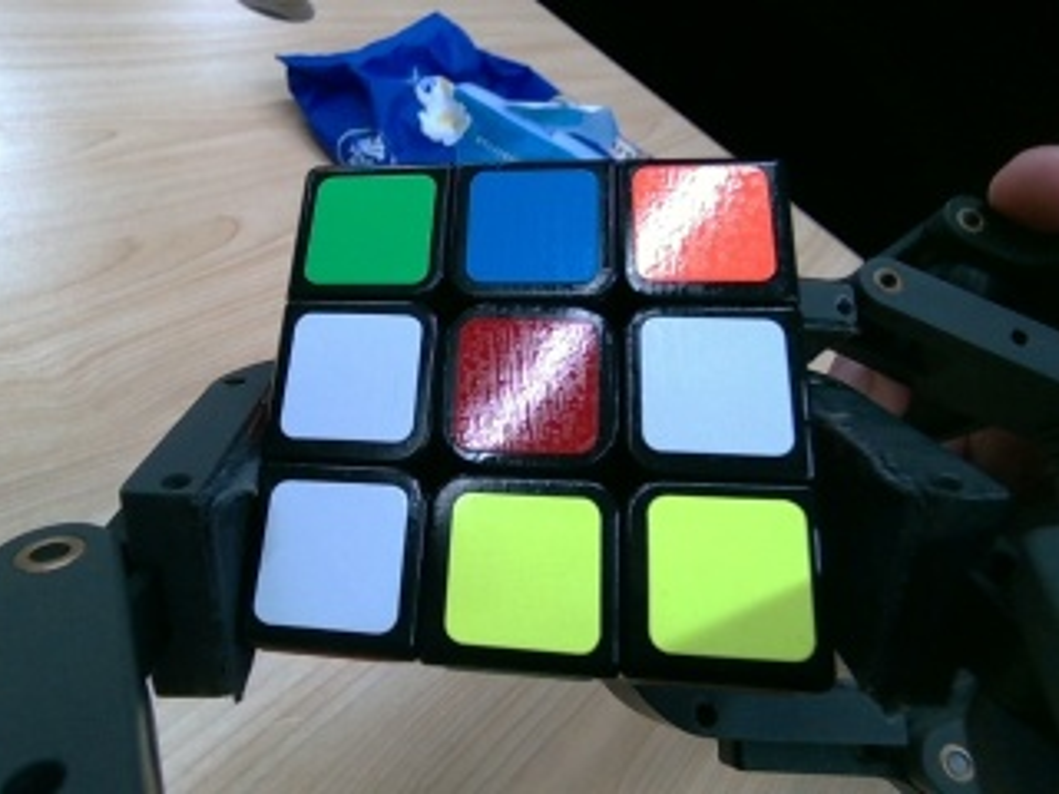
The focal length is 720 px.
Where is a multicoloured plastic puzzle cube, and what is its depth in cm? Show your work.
Position in the image: (537, 517)
Edge pixels: (269, 425), (805, 425)
Span in pixels = 805 - 269 = 536 px
True span: about 6.0 cm
Distance from the camera = focal length * true span / span in pixels = 720 * 6.0 / 536 = 8.1 cm
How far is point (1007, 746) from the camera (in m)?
0.06
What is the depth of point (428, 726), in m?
0.19
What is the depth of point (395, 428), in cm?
8.2
